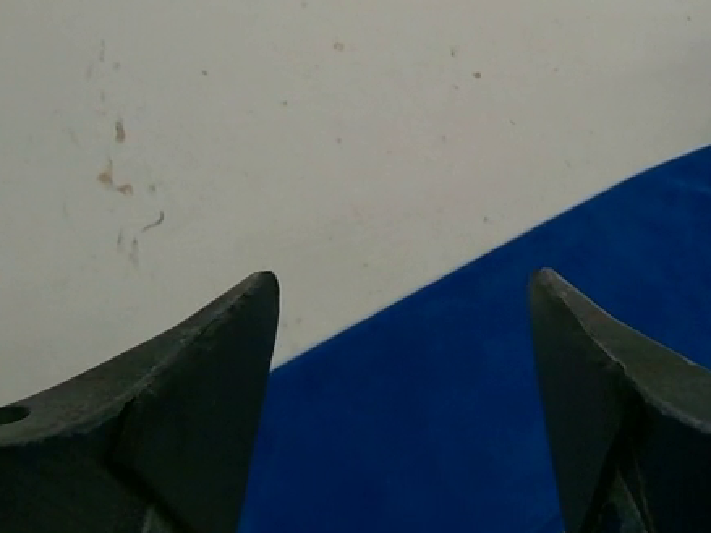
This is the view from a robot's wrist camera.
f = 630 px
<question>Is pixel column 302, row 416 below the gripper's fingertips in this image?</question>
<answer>Yes</answer>
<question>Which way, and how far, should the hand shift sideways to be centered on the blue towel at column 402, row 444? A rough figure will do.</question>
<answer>Left 1 centimeter</answer>
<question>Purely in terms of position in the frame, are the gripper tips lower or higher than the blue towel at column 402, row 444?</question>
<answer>Higher</answer>
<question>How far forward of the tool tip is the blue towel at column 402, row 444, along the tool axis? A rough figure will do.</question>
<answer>4 centimeters</answer>
